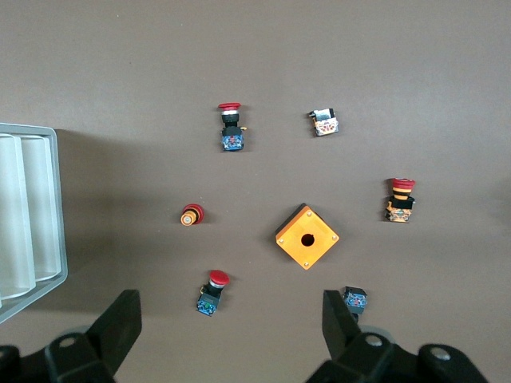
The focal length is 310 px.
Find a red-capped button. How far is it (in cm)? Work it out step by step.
Pixel: (219, 277)
Edges: (210, 273), (228, 282)
Apparent size = √((228 - 210)² + (282 - 273)²) = 20 px
True size ≈ 3.8 cm
Distance from the camera = focal length × true size / apparent size = 310 × 3.8 / 20 = 58.9 cm
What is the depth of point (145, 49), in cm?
52.3
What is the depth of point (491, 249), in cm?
56.7
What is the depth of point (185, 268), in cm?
58.5
